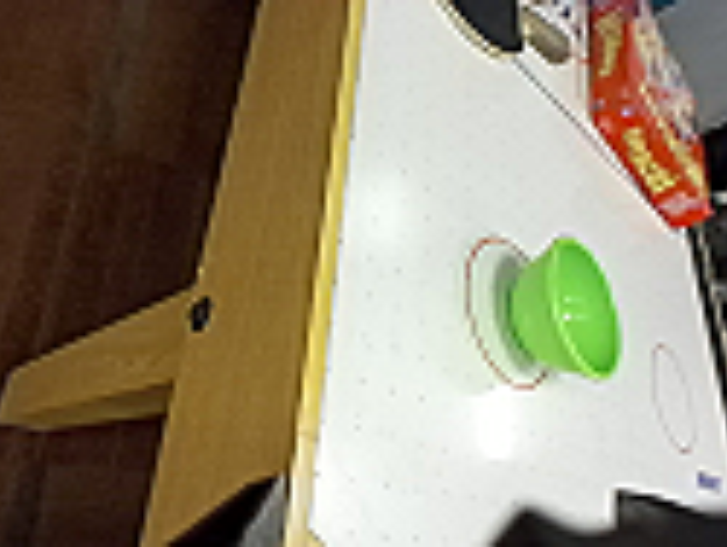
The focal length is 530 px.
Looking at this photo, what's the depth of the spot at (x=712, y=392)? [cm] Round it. Roughly 73 cm from the viewpoint.
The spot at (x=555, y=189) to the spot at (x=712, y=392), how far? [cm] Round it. approx 41 cm
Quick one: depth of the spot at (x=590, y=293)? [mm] Depth: 455 mm.
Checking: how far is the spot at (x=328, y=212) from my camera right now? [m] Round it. The spot at (x=328, y=212) sits about 0.29 m away.
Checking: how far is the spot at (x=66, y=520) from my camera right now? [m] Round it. About 0.84 m from the camera.
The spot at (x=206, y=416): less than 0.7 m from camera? Yes.
